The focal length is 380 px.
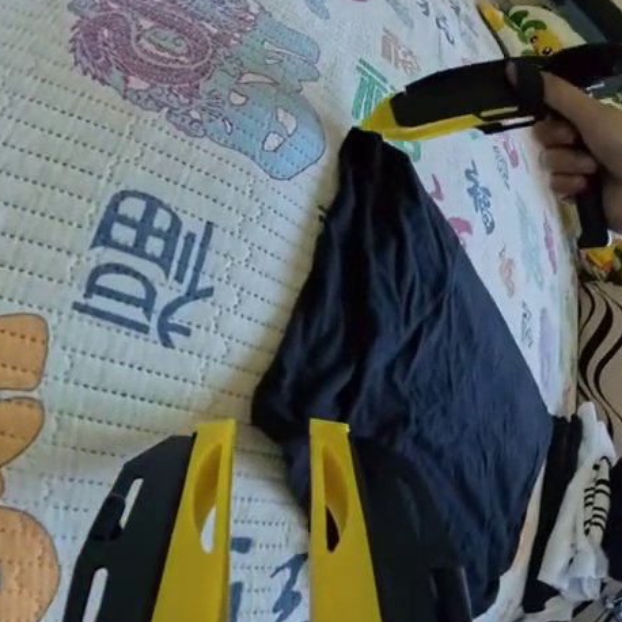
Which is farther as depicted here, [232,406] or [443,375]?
[443,375]

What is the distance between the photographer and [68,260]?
0.136 meters

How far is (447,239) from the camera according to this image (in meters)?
0.286

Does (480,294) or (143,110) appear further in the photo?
(480,294)

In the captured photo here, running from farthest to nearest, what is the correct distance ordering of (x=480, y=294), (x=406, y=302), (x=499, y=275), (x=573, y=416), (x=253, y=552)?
1. (x=573, y=416)
2. (x=499, y=275)
3. (x=480, y=294)
4. (x=406, y=302)
5. (x=253, y=552)

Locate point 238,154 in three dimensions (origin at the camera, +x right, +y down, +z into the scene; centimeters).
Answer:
(-3.7, -8.6, 20.1)

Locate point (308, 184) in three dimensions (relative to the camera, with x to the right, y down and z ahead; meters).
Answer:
(0.000, -0.078, 0.233)

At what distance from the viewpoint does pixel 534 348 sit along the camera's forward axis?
19.99 inches

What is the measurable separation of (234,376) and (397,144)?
0.824 feet

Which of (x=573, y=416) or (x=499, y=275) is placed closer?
(x=499, y=275)

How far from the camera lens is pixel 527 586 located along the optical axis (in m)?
0.501

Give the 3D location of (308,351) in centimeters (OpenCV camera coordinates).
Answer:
(-0.1, 2.0, 19.9)

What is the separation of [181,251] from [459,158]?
0.350 metres

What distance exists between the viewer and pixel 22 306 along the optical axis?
121 mm

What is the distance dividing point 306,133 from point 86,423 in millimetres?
211

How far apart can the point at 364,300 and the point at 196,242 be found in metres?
0.097

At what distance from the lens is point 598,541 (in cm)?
48.3

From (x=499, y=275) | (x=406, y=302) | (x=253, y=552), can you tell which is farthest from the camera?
(x=499, y=275)

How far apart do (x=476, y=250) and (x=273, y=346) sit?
282 millimetres

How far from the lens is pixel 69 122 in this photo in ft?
0.473

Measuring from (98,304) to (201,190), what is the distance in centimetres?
7.6

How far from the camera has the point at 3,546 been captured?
0.302ft

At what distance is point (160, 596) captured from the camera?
0.179 feet
